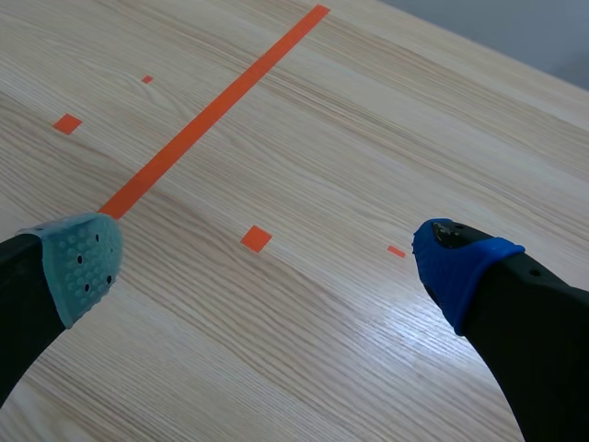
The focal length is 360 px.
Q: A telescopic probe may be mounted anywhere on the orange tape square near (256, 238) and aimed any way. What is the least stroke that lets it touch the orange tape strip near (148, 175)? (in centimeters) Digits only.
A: 9.7
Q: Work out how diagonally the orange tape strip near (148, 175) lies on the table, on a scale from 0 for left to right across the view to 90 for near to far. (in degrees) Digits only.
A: 58
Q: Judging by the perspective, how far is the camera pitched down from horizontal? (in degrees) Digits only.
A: 62
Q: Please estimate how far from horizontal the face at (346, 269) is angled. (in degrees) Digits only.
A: 0
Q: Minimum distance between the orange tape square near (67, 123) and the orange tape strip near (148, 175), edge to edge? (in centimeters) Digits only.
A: 8.2
